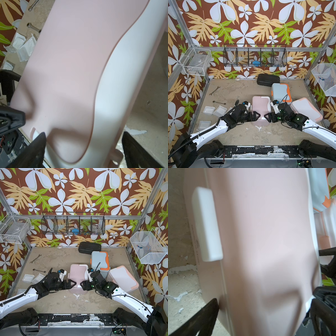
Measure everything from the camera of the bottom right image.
How much should the claw move across and up or down to aim at the white latch at pixel (x=207, y=224)?
left 36 mm, up 75 mm
How far is the white latch at pixel (x=207, y=224) from where the picture was taken?
59 mm
